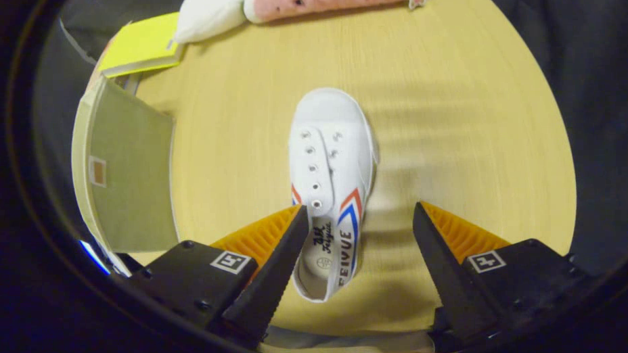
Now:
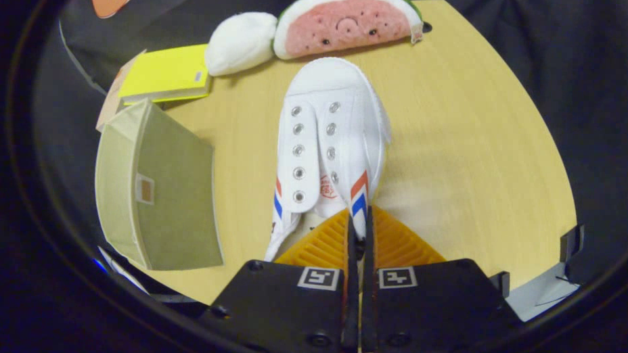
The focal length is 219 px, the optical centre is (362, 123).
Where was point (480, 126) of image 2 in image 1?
[491, 108]
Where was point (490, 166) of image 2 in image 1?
[495, 154]
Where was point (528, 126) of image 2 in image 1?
[541, 115]
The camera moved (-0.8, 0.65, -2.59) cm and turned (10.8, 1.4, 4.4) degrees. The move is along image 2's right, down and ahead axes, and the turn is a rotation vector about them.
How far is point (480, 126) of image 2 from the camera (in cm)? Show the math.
Same point in image 1: (491, 108)
Lens distortion: too large to triangulate
Depth: about 25.6 cm
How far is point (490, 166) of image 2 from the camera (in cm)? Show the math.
Same point in image 1: (495, 154)
Lens distortion: too large to triangulate
Depth: about 22.6 cm
